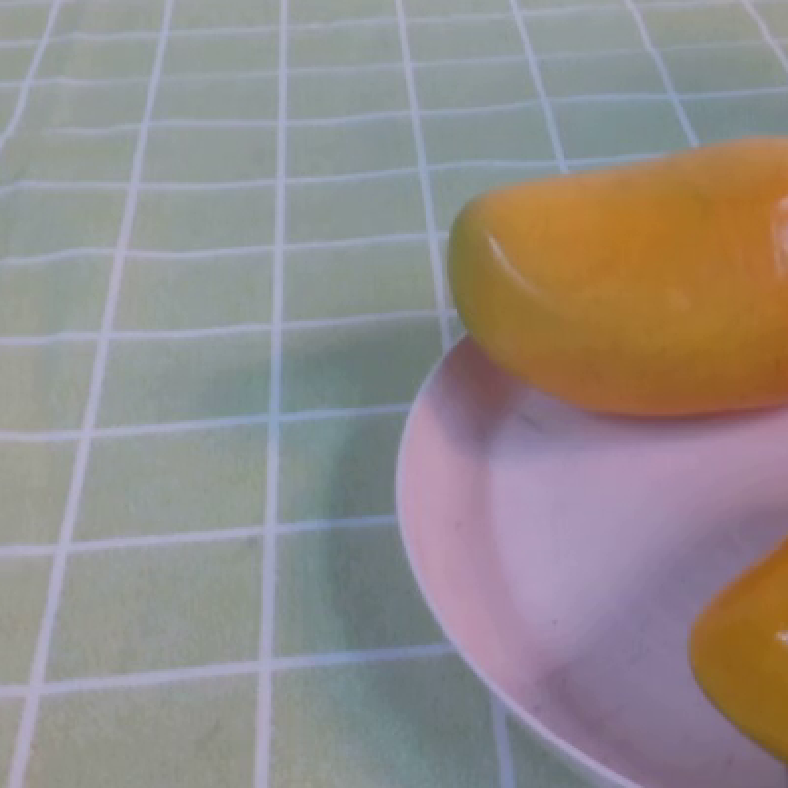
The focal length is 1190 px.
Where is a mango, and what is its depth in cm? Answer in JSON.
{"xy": [747, 272], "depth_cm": 26.5}
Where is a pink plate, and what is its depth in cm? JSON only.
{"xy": [571, 535], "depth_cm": 27.9}
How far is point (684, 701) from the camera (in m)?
0.245
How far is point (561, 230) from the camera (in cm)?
27.1
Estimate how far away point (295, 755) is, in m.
0.240
